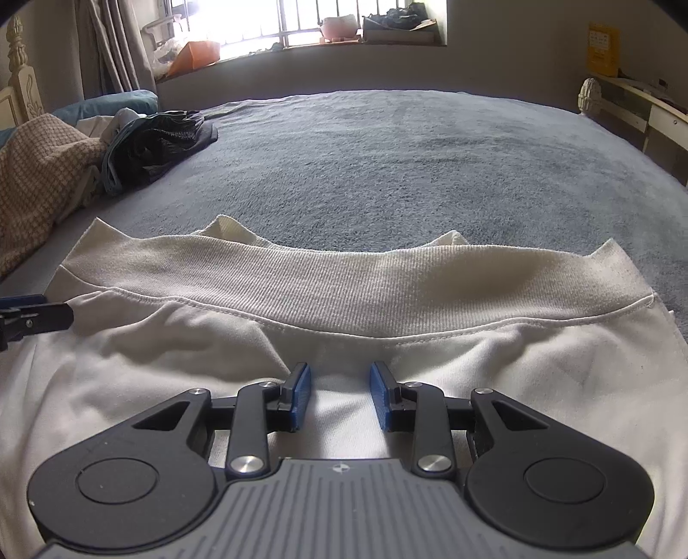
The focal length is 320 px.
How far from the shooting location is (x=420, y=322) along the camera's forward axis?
0.160 meters

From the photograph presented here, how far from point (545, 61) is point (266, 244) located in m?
1.629

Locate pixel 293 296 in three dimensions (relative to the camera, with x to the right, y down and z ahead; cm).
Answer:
(-2.6, 0.0, 17.5)

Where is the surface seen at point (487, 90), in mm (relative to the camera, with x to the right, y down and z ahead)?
(672, -947, 1137)

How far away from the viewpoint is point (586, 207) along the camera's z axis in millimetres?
252

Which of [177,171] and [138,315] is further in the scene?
[177,171]

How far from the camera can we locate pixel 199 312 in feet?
0.541

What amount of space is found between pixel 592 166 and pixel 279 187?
1.441ft

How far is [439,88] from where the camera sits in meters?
1.180

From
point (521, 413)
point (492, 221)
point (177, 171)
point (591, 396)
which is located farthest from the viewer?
point (177, 171)

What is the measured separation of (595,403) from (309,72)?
151.7 cm

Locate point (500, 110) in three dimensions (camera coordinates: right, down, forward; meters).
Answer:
(0.330, -0.385, 0.521)

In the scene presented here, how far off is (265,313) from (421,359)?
8.3cm

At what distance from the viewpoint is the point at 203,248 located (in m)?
0.207

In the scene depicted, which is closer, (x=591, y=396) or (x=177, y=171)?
(x=591, y=396)

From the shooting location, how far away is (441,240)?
201 millimetres

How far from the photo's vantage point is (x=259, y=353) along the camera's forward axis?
0.153 m

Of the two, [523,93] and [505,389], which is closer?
[505,389]

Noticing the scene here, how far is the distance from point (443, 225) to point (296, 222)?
0.117 metres

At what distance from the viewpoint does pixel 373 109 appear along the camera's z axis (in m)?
0.521

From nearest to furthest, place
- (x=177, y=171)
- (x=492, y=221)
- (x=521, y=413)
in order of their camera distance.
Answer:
1. (x=521, y=413)
2. (x=492, y=221)
3. (x=177, y=171)

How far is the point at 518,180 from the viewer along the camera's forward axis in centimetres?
29.1

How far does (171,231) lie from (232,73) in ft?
4.470
